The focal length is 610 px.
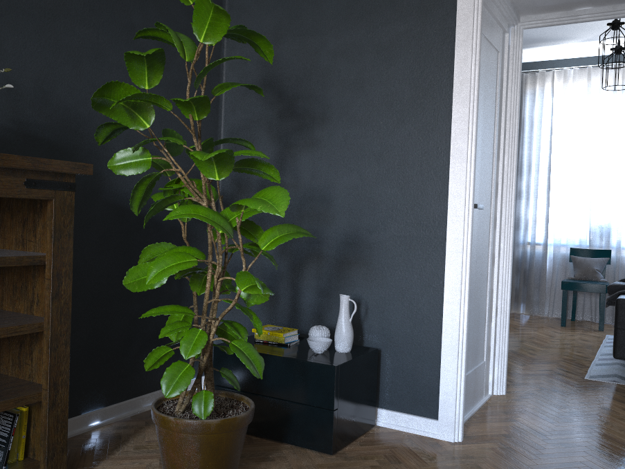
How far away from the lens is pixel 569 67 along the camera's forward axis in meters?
6.85

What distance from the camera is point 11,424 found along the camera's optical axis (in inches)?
84.2

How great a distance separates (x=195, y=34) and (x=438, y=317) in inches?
65.9

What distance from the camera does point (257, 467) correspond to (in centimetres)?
246

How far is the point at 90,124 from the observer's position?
8.92 feet

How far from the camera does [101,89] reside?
2.06 meters

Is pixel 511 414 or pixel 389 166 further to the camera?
pixel 511 414

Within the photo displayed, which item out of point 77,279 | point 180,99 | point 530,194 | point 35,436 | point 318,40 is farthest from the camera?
point 530,194

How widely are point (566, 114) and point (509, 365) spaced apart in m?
3.59

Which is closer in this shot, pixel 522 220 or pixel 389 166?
pixel 389 166

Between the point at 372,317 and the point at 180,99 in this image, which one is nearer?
the point at 180,99

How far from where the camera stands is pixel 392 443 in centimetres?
280

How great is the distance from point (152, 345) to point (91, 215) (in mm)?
782

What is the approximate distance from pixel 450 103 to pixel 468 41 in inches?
11.1

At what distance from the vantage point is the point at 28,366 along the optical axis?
2.23 metres

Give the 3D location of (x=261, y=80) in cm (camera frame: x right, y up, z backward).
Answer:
(-28, 86, -340)

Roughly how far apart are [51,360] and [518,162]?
6129mm

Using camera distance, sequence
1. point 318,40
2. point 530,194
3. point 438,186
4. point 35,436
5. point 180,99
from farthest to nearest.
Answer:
1. point 530,194
2. point 318,40
3. point 438,186
4. point 35,436
5. point 180,99

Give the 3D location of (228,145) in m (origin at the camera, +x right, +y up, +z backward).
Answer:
(-0.49, 0.51, -3.52)

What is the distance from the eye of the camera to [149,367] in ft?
7.43

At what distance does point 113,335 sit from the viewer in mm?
2900

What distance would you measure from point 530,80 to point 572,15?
149 inches

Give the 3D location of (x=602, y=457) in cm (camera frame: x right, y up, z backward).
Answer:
(128, -99, -275)
